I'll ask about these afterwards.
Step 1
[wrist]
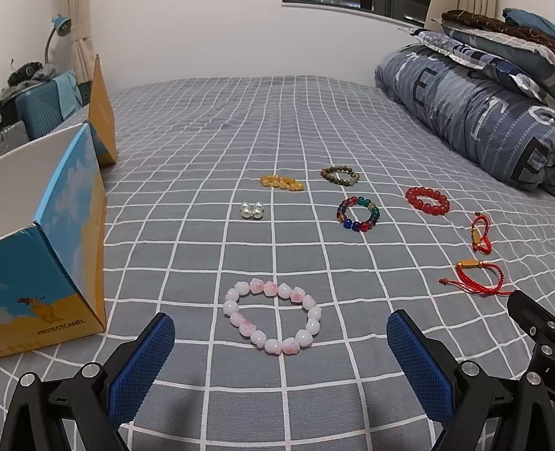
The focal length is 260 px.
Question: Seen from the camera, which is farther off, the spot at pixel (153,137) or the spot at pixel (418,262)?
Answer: The spot at pixel (153,137)

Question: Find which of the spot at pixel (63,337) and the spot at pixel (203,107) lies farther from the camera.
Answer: The spot at pixel (203,107)

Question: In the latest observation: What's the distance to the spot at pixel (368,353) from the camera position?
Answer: 16.6 cm

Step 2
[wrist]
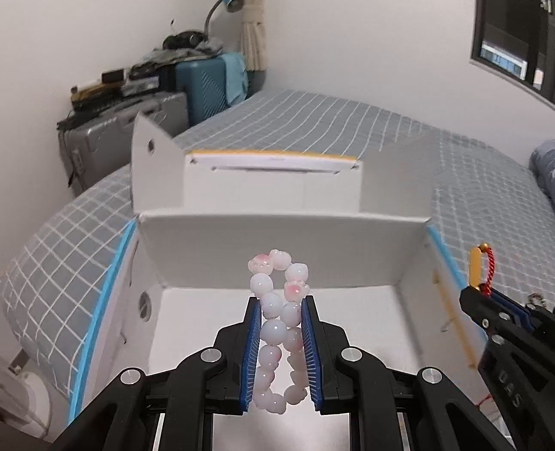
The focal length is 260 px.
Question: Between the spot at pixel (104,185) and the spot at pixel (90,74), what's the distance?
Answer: 53.2 cm

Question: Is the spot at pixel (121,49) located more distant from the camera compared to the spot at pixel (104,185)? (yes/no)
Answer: Yes

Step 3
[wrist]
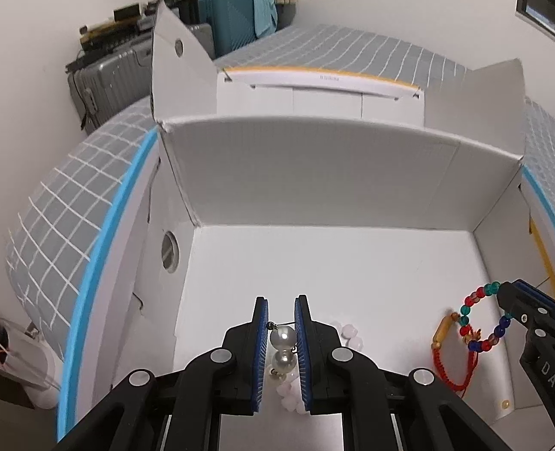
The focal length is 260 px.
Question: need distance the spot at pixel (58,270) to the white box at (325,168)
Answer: 30.9 cm

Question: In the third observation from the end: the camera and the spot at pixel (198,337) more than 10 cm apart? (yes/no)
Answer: Yes

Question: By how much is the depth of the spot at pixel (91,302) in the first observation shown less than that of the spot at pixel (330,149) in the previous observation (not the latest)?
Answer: 60.9 cm

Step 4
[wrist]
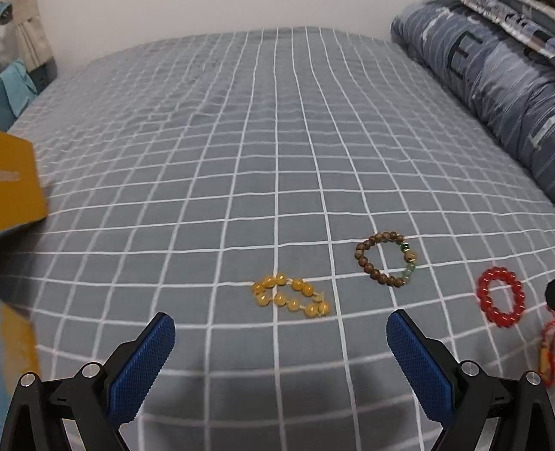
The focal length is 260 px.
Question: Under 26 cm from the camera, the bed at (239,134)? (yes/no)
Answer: No

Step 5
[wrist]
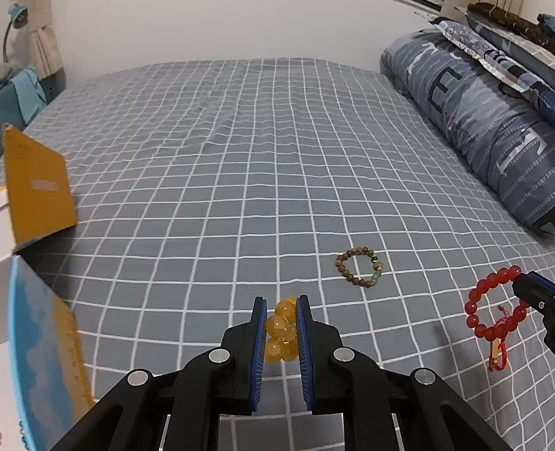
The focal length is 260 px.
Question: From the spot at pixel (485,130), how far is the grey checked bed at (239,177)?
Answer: 58.7 cm

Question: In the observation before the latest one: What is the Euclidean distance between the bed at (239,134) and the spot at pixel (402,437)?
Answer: 40.9 cm

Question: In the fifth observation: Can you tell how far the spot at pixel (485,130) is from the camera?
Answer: 45.9 cm

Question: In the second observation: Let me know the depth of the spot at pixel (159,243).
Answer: 27.0 cm

